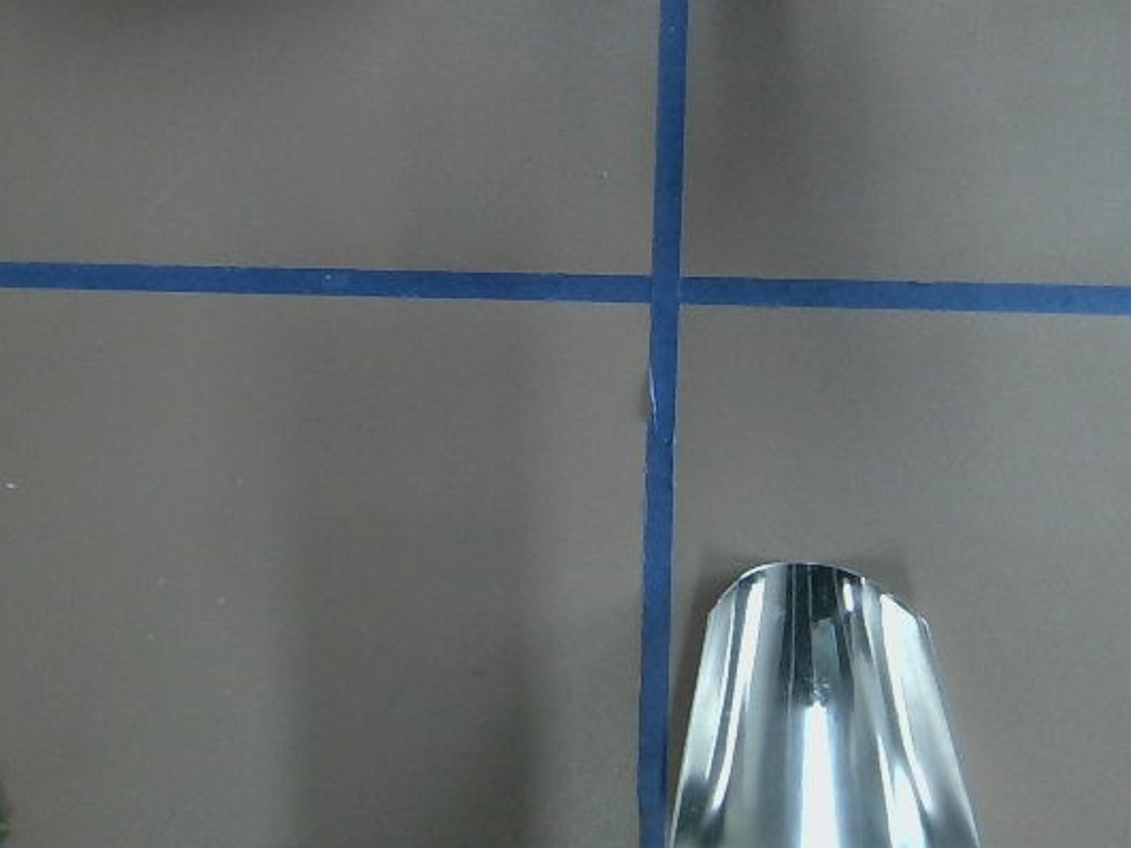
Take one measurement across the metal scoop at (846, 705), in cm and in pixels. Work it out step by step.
True span ~ 8.0 cm
Opposite edges: (693, 705), (942, 705)
Apparent span = 942 - 693 = 249 px
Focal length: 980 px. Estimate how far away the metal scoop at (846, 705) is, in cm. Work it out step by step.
Distance = focal length * true span / apparent span = 980 * 8.0 / 249 = 31.5 cm
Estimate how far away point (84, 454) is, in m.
0.37
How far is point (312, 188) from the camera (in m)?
0.37
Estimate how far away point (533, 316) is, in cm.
35.6
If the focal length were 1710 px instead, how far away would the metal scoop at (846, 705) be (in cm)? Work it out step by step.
Distance = focal length * true span / apparent span = 1710 * 8.0 / 249 = 54.9 cm
